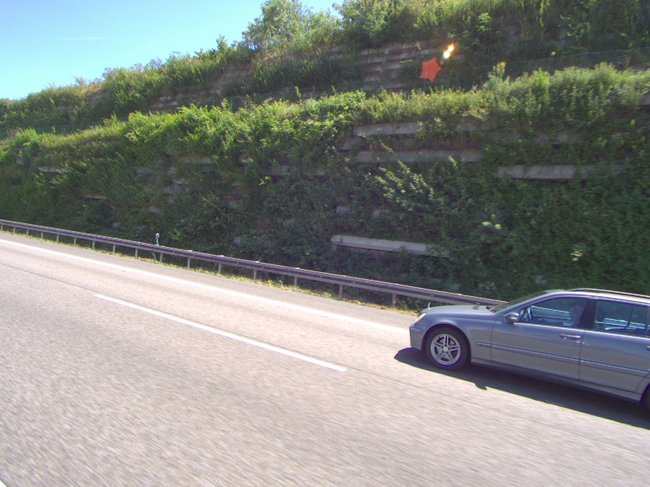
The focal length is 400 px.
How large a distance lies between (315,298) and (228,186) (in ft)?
36.8

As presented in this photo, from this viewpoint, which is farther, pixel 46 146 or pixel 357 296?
pixel 46 146

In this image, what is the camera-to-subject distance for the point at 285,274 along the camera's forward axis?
49.0 feet

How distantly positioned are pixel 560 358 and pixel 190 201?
20750 millimetres

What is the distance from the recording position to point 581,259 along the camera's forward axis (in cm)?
1264

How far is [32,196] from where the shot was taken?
3258cm

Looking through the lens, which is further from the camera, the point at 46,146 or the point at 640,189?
the point at 46,146

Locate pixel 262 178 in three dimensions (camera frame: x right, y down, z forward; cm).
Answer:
(-316, -318, 2045)

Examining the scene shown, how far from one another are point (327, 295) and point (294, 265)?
4.60 metres

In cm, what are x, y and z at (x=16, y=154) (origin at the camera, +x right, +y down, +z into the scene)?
(-2829, -787, 3715)

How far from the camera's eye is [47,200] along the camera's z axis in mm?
31056

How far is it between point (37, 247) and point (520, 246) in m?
21.0

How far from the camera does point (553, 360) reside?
5.21 meters

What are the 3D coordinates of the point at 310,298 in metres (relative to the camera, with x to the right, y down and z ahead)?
(-0.47, 1.71, 12.88)

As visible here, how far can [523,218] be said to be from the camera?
13.7 m

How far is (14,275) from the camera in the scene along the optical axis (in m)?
9.85

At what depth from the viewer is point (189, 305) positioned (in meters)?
8.67

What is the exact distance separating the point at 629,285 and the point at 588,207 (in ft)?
8.34

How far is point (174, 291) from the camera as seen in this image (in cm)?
1064

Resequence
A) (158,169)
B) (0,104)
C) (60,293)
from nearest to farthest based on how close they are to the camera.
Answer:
(60,293), (158,169), (0,104)

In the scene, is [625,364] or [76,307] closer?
[625,364]

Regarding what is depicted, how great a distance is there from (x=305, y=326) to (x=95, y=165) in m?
26.8

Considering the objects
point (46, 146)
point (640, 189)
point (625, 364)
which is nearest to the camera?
point (625, 364)
